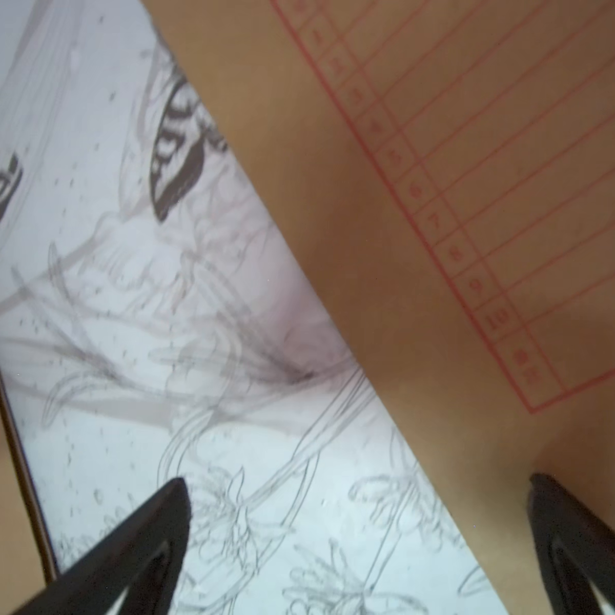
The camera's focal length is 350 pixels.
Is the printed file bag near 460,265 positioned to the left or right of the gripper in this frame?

My answer: right.

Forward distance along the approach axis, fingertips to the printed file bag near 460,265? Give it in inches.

Looks like 1.1in.

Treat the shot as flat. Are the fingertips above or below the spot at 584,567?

In the shot, the fingertips are above the spot at 584,567.

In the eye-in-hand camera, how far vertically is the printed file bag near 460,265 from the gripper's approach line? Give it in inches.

Move 2.1in up.

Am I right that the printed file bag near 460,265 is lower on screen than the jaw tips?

No.

